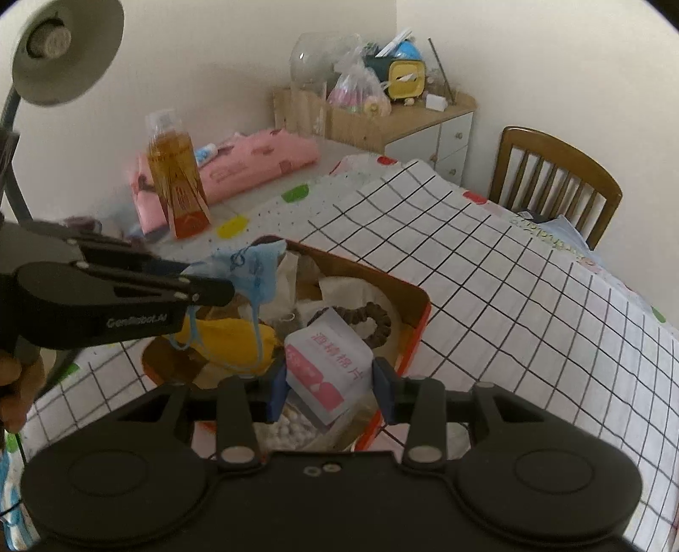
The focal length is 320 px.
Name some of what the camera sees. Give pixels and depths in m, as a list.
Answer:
- white-and-pink packet (326, 361): 0.138 m
- yellow mask (229, 336): 0.217 m
- brown scrunchie (380, 321): 0.241 m

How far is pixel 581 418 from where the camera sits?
224 millimetres

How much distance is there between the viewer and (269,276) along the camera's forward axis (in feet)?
0.693

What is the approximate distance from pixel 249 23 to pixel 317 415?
833 mm

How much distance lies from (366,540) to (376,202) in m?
0.456

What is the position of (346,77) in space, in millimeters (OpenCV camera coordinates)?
(17, -463, 635)

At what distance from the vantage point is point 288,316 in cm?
27.0

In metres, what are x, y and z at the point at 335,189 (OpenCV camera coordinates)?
(-0.007, -0.141, 0.506)

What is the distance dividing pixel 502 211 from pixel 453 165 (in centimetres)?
59.2

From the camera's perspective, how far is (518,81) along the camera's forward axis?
0.777m

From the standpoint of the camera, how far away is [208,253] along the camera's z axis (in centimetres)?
39.6

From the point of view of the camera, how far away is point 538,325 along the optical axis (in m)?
0.309

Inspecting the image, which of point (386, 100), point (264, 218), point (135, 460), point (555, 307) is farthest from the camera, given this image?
point (386, 100)

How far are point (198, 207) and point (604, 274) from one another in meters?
0.618

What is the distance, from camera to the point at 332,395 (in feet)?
0.424

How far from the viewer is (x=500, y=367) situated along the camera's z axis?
27.6 cm

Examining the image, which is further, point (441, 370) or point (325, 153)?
point (325, 153)

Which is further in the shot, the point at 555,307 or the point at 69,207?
the point at 69,207
